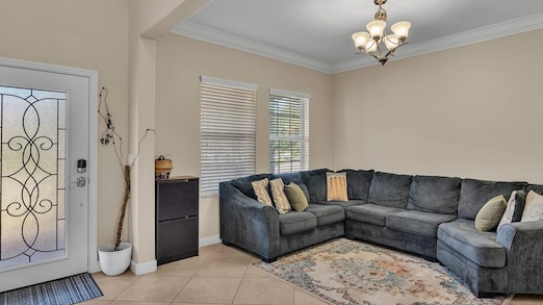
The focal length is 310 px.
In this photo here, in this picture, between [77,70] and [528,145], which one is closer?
[77,70]

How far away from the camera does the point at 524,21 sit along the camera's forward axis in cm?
372

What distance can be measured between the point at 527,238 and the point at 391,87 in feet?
10.0

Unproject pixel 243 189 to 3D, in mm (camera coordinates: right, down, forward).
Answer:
(-367, 506, 4190)

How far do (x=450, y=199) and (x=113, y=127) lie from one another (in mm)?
4190

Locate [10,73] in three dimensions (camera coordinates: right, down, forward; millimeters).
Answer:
(-2303, -698, 2832)

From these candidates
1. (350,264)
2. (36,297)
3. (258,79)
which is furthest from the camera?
(258,79)

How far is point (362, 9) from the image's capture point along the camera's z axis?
354 centimetres

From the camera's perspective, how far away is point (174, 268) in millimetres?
3447

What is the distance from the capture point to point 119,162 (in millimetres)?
3438

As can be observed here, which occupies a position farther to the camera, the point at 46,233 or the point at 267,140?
the point at 267,140

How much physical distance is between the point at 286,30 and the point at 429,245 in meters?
3.26

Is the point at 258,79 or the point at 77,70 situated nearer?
the point at 77,70

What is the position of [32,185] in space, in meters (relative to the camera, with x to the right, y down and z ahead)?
(-2.21, 0.31, 2.94)

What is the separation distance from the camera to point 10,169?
2832 mm

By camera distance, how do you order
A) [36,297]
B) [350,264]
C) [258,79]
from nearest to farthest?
1. [36,297]
2. [350,264]
3. [258,79]

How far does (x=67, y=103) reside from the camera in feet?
10.2

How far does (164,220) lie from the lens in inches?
139

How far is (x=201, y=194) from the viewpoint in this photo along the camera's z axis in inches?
166

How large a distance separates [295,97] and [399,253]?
2.96 m

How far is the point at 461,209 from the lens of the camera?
3.86 meters

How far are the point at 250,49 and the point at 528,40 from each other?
360cm

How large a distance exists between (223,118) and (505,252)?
3534mm
